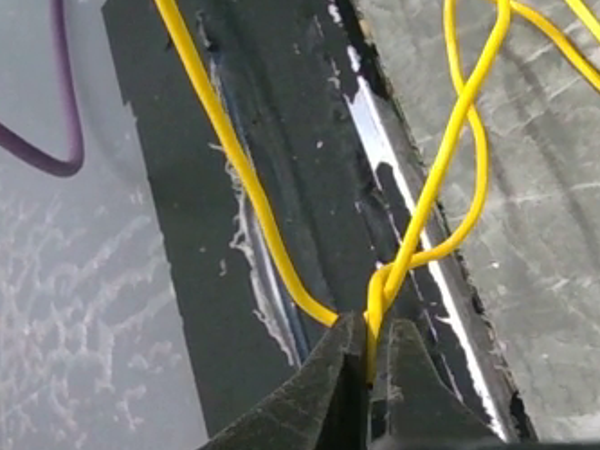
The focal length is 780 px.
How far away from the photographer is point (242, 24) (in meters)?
0.319

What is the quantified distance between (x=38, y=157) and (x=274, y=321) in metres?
0.113

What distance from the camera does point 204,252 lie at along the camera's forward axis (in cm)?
30.6

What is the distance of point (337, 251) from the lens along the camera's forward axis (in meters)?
0.259

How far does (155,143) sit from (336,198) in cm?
11.3

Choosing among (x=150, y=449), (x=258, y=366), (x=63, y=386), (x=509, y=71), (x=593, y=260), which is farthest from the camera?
(x=63, y=386)

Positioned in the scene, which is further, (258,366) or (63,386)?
(63,386)

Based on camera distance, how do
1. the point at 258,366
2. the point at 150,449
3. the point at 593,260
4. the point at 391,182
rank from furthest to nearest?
the point at 150,449 > the point at 258,366 > the point at 391,182 > the point at 593,260

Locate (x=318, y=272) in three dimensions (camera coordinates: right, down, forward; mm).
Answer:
(7, 16, 265)

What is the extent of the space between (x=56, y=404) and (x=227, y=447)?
320 mm

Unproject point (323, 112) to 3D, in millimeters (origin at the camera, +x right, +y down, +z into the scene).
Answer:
(9, -39, 275)

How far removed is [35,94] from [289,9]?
0.205 m

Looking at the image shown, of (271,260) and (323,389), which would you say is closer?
(323,389)

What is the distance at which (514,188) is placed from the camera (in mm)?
211

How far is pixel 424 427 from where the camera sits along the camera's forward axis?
87 mm

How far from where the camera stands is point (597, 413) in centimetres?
18.3

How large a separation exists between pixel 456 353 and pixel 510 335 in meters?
0.019

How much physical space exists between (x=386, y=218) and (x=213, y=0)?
141mm

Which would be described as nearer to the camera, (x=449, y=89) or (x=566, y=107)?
(x=566, y=107)

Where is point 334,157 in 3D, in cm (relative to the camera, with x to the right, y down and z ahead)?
(1.2, -2.3, 26.8)

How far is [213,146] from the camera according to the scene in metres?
0.312

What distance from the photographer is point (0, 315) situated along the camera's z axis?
443 millimetres

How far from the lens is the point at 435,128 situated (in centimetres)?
23.6
